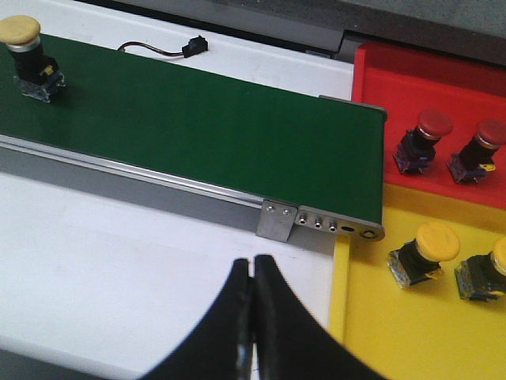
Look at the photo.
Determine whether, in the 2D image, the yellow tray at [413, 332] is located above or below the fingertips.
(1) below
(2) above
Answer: 1
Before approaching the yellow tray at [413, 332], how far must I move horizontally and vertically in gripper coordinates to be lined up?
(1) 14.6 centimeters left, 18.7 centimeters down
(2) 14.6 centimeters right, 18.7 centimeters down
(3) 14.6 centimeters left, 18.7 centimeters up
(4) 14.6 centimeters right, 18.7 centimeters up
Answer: 2
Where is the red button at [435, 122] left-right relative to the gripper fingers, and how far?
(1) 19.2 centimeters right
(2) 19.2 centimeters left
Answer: 1
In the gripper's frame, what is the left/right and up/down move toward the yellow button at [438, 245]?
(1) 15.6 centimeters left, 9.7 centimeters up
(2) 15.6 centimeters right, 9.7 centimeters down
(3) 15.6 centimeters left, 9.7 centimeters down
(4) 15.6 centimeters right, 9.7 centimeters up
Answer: 2
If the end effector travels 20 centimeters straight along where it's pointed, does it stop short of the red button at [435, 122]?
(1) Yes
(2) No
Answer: 1
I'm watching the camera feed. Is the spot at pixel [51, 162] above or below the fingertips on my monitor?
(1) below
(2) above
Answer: 2
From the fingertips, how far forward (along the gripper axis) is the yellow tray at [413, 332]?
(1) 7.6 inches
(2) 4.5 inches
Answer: 1
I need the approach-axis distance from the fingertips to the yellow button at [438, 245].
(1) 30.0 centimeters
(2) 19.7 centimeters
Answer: 2
